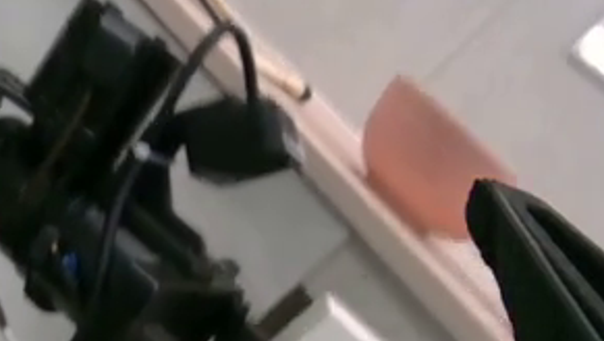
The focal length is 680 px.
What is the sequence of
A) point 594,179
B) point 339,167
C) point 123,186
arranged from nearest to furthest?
point 123,186
point 339,167
point 594,179

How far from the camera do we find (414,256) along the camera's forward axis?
0.44 m

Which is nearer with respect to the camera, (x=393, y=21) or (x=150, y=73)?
(x=150, y=73)

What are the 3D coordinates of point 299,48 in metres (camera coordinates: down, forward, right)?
(-0.196, 1.139, -0.008)

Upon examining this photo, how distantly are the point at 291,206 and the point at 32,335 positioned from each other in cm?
25.2

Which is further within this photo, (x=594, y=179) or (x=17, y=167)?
(x=594, y=179)

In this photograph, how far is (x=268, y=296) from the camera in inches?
18.83

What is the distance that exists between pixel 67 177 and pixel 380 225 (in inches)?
8.99

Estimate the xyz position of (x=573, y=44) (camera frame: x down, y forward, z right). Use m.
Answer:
(-0.167, 1.020, 0.357)

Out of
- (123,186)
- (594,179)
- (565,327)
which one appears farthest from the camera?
(594,179)

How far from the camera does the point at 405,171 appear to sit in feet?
1.70

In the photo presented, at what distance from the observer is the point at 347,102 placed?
43.48 inches

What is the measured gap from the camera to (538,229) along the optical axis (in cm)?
11.4

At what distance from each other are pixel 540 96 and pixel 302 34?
1.195 feet

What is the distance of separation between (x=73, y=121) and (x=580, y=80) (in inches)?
34.32

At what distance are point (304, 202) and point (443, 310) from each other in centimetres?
11.3

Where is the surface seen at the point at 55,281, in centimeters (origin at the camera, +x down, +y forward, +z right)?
(4.6, 26.7, -10.1)

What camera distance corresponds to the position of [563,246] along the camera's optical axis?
112 mm

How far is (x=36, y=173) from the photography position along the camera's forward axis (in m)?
0.28

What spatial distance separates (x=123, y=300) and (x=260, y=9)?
96.8cm

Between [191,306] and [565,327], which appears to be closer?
[565,327]

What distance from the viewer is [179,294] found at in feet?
0.90

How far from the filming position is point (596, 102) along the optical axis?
1.00 metres
